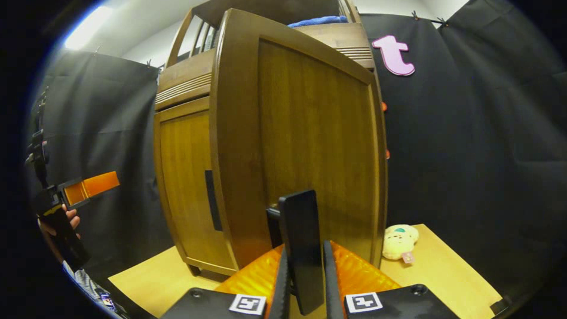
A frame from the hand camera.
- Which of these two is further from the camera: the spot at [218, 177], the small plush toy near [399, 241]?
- the small plush toy near [399, 241]
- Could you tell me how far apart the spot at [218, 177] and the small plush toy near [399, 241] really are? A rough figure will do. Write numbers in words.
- sixty-eight centimetres
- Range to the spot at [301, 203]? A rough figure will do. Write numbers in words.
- thirteen centimetres
